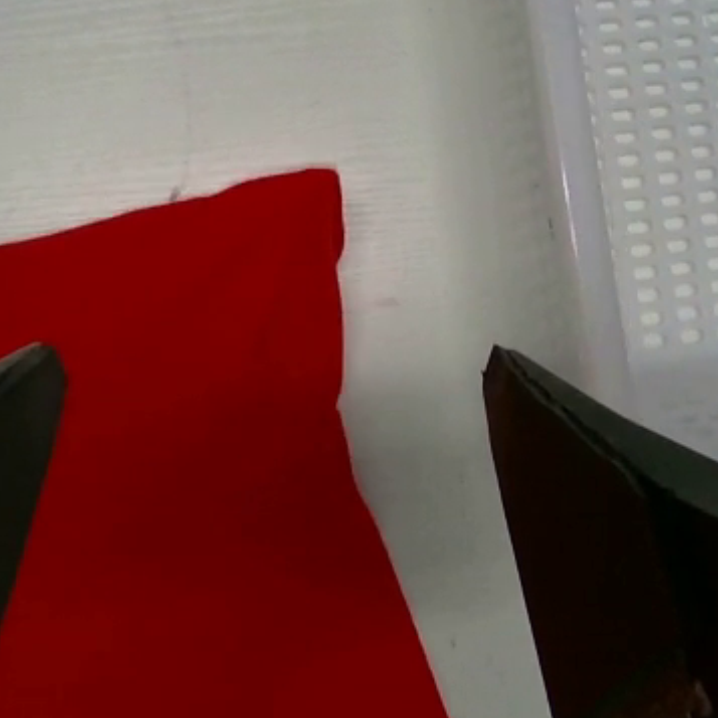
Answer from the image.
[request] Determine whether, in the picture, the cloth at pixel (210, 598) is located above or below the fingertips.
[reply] below
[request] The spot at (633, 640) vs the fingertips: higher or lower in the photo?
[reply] lower
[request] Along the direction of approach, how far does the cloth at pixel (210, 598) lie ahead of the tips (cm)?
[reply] 1.5 centimeters
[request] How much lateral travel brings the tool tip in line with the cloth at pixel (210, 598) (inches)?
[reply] 1.2 inches to the left
